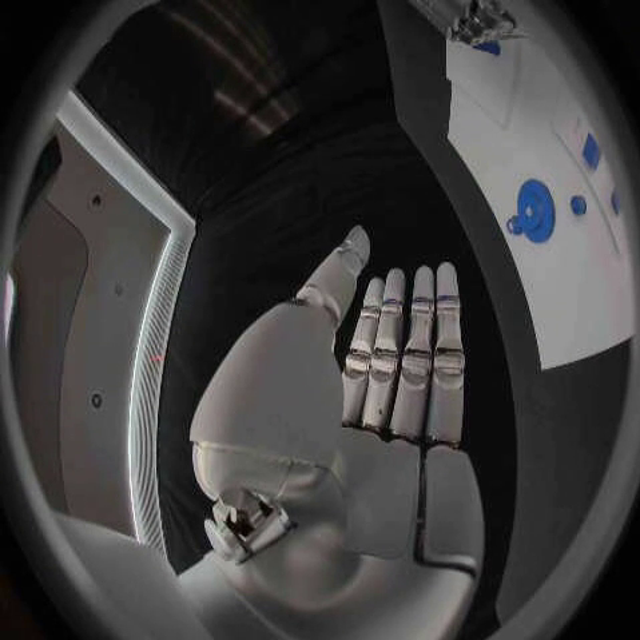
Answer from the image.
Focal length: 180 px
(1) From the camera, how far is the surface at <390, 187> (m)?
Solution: 0.740 m
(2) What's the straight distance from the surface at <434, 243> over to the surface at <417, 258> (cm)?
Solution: 9.6 cm
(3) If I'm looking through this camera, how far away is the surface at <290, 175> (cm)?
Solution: 103.0 cm
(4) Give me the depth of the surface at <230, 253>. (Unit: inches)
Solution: 42.5 in
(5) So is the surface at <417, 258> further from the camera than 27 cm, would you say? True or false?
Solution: True
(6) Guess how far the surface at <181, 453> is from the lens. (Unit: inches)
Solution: 35.4 in
